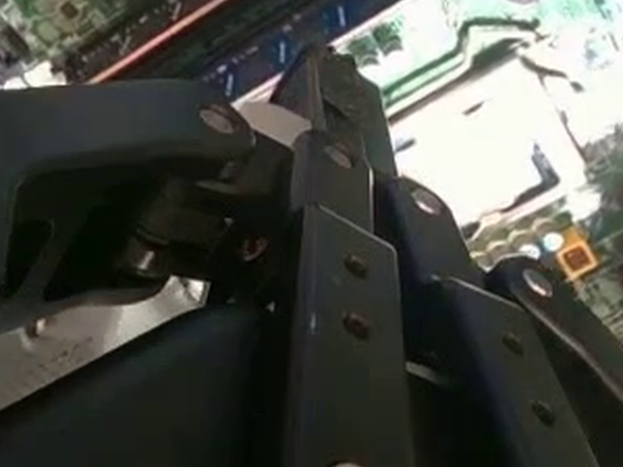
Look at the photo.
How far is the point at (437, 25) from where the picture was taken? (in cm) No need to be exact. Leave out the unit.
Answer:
21
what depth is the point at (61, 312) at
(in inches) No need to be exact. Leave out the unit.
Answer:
4
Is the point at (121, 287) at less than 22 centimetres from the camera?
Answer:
yes
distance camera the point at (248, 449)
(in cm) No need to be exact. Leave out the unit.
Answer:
7
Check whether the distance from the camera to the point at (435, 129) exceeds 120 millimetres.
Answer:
yes
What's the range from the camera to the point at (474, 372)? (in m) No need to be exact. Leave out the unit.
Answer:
0.09
